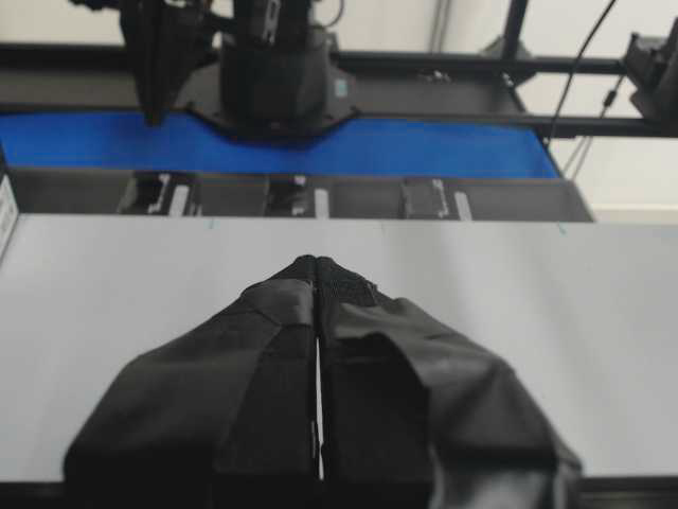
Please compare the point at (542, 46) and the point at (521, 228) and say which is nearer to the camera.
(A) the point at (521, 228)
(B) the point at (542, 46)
A

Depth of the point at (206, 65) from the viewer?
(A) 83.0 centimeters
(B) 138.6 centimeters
A

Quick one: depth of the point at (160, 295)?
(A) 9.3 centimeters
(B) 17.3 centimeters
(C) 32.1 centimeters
C

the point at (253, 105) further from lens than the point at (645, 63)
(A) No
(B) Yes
A

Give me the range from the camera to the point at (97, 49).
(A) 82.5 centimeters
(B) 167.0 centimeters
A

